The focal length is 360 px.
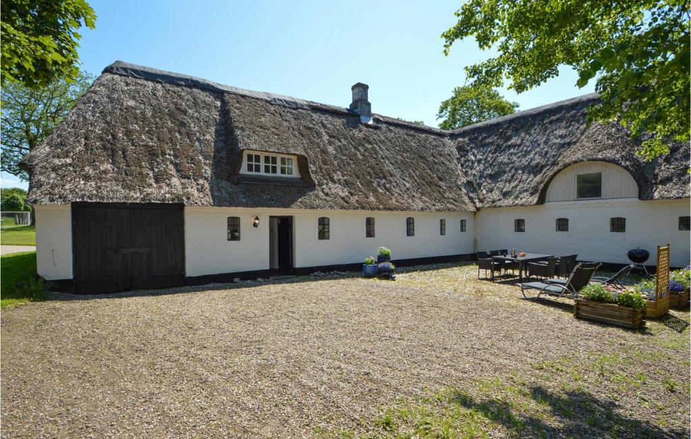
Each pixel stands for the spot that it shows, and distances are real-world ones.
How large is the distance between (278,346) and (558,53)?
293 inches

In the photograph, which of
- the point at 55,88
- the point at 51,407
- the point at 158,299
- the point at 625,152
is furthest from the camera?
the point at 55,88

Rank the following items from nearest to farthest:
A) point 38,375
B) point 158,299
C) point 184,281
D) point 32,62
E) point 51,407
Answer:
point 51,407 < point 38,375 < point 32,62 < point 158,299 < point 184,281

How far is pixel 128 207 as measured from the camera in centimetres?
1076

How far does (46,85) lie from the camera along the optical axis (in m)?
7.40

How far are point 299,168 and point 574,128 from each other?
13083mm

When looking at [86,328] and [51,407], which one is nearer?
[51,407]

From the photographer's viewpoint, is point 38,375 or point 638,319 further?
point 638,319

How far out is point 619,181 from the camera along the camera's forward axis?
47.5 feet

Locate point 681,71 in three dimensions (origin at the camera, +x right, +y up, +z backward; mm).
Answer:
(2974, 1315, -3229)

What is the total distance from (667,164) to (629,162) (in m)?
1.12

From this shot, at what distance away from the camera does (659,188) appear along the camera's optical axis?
13.2 meters

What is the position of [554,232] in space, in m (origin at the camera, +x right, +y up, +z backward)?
(9.41, -0.58, -16.42)

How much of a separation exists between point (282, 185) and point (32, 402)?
9858 mm

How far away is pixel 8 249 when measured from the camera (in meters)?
20.3

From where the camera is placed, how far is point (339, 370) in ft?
16.6

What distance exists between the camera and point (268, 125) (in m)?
14.3

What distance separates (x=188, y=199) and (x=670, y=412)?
1131 cm

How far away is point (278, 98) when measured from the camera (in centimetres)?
1619

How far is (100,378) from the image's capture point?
473 cm

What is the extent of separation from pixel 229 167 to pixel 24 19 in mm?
6276

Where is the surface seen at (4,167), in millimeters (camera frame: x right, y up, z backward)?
(-30771, 4687, -32875)
